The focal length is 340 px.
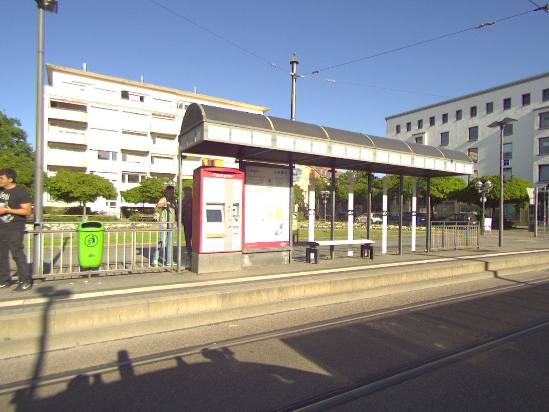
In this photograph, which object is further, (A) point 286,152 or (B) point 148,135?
(B) point 148,135

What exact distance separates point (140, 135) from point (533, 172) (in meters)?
51.7

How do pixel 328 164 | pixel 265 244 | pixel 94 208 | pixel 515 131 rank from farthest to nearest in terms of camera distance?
pixel 515 131 → pixel 94 208 → pixel 328 164 → pixel 265 244

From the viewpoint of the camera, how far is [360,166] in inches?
362

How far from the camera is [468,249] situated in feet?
35.3

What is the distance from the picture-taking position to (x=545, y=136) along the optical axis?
4269 cm

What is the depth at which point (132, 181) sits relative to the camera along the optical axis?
4586cm

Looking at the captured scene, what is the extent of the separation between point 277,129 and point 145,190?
3077 cm

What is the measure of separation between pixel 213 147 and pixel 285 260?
2.90 m

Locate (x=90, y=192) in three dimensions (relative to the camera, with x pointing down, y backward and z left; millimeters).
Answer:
(-1214, -31682, 17510)

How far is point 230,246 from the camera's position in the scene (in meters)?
6.51

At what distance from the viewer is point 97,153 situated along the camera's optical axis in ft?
162

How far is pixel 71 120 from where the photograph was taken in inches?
1687

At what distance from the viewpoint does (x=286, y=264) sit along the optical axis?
731 centimetres

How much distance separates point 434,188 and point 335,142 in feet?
125

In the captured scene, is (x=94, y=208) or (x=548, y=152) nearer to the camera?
(x=94, y=208)

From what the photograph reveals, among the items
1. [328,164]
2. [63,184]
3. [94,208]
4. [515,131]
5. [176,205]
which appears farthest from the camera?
[515,131]

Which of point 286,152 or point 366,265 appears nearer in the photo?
point 366,265

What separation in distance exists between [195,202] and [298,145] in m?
2.25

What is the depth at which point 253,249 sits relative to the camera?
7.33m

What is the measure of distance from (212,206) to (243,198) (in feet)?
3.06

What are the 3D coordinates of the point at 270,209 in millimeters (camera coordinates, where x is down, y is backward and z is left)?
(82, -7549, 92)

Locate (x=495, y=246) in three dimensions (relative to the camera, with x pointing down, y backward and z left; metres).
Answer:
(1.37, -12.04, -7.74)
